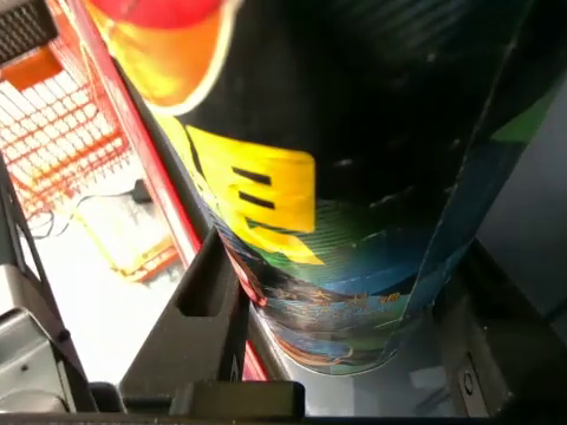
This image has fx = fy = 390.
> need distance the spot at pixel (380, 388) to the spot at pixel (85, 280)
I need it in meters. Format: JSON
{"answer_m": 1.294}
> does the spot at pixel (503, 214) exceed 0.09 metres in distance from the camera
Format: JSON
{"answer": true}
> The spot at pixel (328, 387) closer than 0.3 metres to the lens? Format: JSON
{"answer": true}
